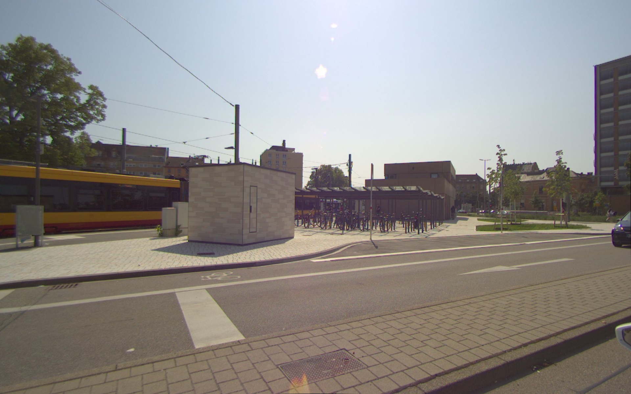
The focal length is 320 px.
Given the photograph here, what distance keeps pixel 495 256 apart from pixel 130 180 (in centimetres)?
2000

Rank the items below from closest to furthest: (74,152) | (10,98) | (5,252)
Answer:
(5,252)
(10,98)
(74,152)

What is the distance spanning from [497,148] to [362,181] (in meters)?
17.2

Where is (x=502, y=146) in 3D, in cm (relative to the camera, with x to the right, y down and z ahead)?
(1350, -369, 2370)

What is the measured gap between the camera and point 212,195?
12134mm

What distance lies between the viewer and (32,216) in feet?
33.4

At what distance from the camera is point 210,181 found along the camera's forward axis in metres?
12.2

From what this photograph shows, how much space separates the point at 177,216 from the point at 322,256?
320 inches

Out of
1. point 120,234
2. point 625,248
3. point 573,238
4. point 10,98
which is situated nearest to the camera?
point 625,248

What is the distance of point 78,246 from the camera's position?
1004 cm

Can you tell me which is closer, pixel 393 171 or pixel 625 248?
pixel 625 248

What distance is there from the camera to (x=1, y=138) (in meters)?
36.4

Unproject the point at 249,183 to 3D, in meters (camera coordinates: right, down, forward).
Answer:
(-2.52, -0.56, 12.01)

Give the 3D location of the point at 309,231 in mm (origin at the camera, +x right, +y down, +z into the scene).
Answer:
(-453, 1681, 17582)

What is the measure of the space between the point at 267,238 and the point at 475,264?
784 cm

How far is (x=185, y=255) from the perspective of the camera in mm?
8945

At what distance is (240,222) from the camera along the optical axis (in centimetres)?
1155

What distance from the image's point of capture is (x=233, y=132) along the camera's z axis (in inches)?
745

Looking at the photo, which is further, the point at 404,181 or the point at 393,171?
the point at 393,171

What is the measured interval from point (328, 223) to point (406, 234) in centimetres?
684

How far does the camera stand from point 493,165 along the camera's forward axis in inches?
952

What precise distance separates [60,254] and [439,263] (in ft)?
32.4

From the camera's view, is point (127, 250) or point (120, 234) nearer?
point (127, 250)
